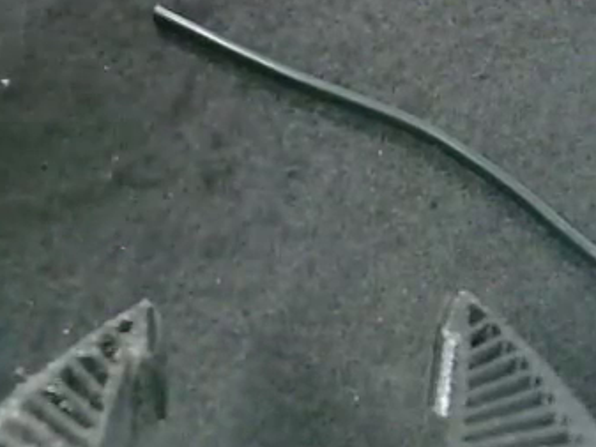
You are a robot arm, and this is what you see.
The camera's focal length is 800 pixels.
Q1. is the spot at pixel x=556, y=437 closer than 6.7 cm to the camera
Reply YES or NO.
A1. NO

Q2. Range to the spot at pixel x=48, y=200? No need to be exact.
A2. About 16 cm.

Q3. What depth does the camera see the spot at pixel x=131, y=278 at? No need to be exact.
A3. About 16 cm from the camera.

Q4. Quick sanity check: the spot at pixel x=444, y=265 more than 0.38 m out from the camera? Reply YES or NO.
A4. NO

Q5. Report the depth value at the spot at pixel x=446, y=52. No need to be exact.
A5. Estimated at 18 cm.

